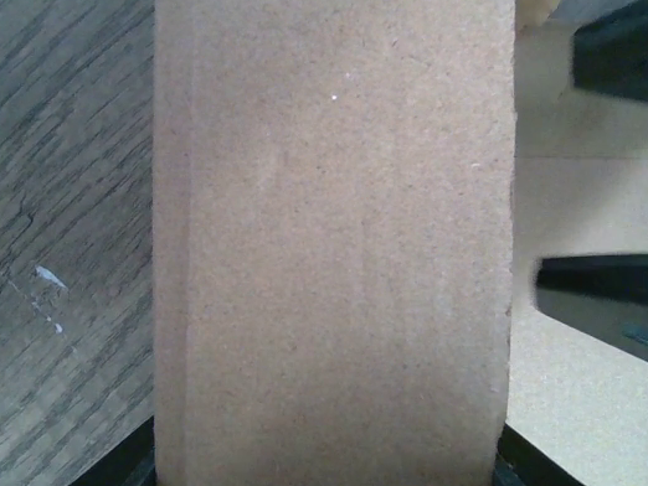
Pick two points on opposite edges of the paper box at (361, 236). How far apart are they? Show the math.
Physical size: about 4.5 cm
Edges: (154, 236), (510, 236)
Size in pixels = 510 - 154 = 356 px
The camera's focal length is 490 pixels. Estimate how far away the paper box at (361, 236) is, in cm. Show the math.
Depth = focal length * physical size / size in pixels = 490 * 4.5 / 356 = 6.2 cm
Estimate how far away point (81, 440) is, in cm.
16.6
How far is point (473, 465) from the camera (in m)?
0.06
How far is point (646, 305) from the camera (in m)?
0.07
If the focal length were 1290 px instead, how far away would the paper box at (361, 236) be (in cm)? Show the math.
Depth = focal length * physical size / size in pixels = 1290 * 4.5 / 356 = 16.3 cm
